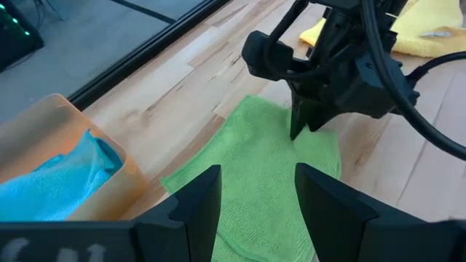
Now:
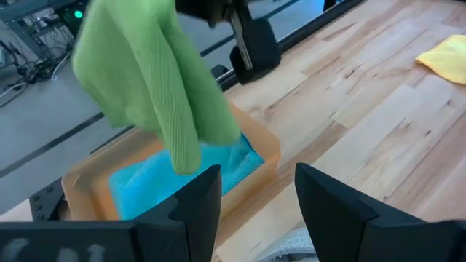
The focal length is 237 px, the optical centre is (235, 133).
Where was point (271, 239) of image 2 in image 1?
out of view
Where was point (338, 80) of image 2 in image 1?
[224, 68]
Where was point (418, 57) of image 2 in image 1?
[301, 35]
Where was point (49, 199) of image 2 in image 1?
out of view
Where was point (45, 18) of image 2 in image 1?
out of view
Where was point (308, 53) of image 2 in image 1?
[196, 42]
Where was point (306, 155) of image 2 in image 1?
[183, 157]
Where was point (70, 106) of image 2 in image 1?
out of view
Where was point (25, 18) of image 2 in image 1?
out of view
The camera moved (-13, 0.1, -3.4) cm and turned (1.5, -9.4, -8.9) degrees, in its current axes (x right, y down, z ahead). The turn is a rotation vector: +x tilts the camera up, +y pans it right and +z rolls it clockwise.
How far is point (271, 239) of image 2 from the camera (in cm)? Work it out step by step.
In image 1: out of view, so can't triangulate
Depth by eye ≈ 29.5 cm
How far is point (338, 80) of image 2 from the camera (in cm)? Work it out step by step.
In image 1: (224, 68)
Lens distortion: small
Without the rotation = (224, 68) rotated by (-1.5, 9.4, 8.9) degrees = (273, 76)
Shift in x = 273 − 338 = -65 px
Pixels from centre = 273 − 235 = 38 px
Depth = (focal length × move right − pixels from centre × move ahead) ÷ shift = (237 × (-13) − 38 × (-3.4)) ÷ (-65) = (-3081 − (-129.2)) ÷ (-65) = -2951.8 ÷ (-65) = 45.4 cm
